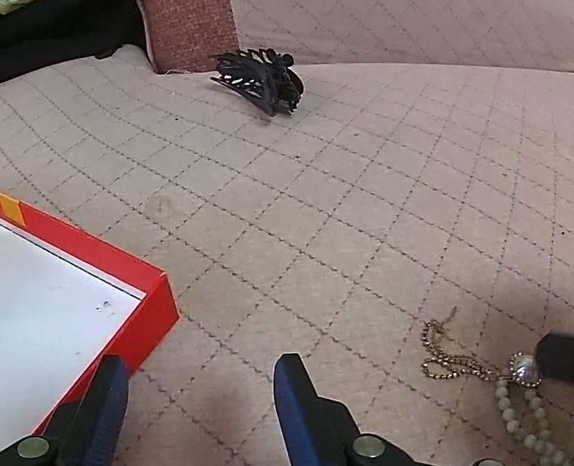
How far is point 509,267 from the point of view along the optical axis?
8.89 inches

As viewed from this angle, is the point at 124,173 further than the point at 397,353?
Yes

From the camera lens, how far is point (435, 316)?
0.200 metres

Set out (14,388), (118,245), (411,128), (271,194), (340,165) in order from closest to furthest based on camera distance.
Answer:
1. (14,388)
2. (118,245)
3. (271,194)
4. (340,165)
5. (411,128)

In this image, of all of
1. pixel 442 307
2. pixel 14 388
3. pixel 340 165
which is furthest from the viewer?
pixel 340 165

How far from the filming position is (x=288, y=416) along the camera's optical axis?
9.8cm

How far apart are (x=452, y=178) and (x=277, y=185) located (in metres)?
0.125

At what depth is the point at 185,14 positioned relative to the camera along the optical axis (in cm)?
42.4

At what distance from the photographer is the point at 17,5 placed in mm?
382

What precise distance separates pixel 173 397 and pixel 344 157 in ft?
0.658

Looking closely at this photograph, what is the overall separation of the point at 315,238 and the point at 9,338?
0.560ft

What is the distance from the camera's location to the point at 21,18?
393mm

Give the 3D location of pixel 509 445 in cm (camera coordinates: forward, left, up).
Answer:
(15.1, -10.2, -8.8)

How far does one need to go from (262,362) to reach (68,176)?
0.207m

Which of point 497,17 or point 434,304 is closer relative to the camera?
point 434,304

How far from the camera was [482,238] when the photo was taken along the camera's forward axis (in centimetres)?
24.2

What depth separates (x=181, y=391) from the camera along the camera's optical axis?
16.7 cm

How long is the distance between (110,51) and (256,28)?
0.183 metres

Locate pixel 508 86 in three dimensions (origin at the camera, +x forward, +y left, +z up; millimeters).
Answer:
(428, -265, 169)

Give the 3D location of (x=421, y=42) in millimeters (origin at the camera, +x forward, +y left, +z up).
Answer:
(477, -177, 236)

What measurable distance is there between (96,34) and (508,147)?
18.52 inches

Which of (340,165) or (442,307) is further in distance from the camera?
(340,165)

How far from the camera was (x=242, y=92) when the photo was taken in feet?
1.198
